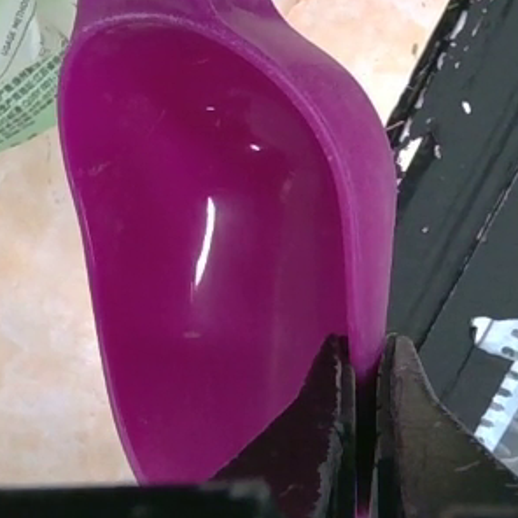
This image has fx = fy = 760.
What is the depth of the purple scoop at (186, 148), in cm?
14.0
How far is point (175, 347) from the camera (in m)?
0.16
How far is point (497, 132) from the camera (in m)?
0.38
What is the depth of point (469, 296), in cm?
39.7
